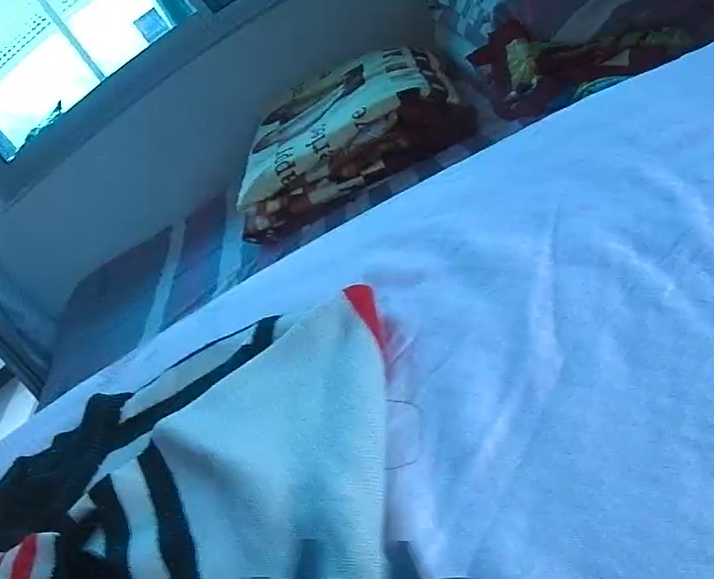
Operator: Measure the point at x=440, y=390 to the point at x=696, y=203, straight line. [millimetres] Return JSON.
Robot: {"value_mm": 152}
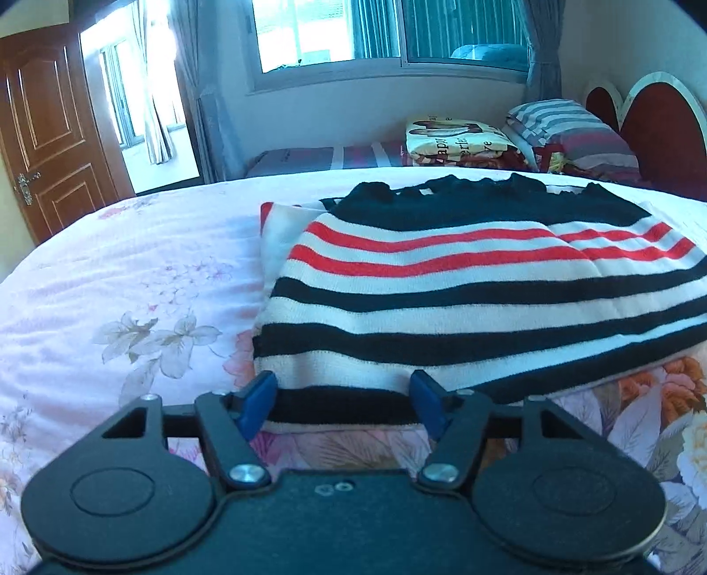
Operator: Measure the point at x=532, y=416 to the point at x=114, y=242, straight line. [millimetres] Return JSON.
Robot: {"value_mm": 454}
